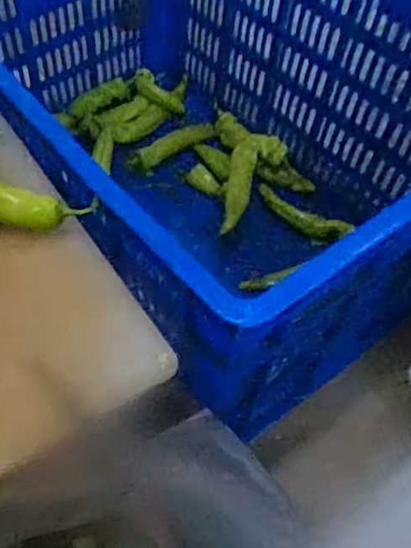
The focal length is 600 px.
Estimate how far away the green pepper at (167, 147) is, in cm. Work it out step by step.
Edge pixels: (132, 168), (211, 123)
Physical span ~ 15.0 cm
Span in the image = sqrt((211 - 132)**2 + (168 - 123)**2) = 91 px
Distance from the camera = focal length * physical span / span in the image = 600 * 15.0 / 91 = 98.9 cm
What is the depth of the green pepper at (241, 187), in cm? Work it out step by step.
Edge pixels: (246, 140), (226, 234)
Physical span ~ 14.5 cm
Span in the image = sqrt((246 - 226)**2 + (234 - 140)**2) = 96 px
Distance from the camera = focal length * physical span / span in the image = 600 * 14.5 / 96 = 90.6 cm
